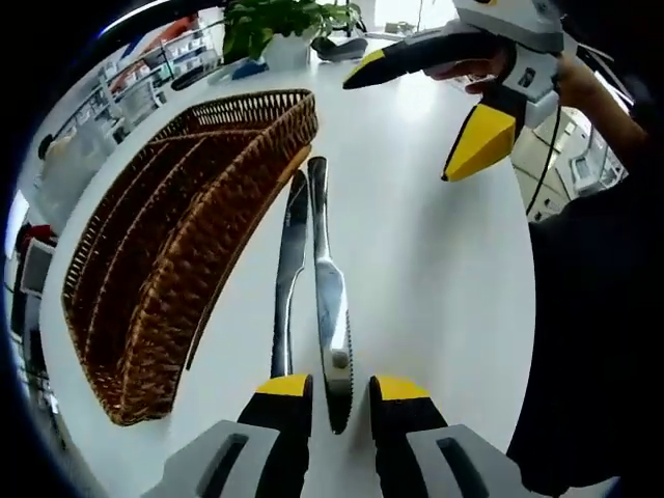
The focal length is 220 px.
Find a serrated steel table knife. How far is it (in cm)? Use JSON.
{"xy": [330, 285], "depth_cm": 14.5}
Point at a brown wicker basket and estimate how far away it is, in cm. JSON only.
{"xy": [167, 233], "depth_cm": 15.8}
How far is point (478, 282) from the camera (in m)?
0.143
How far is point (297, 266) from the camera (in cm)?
15.1
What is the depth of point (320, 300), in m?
0.141
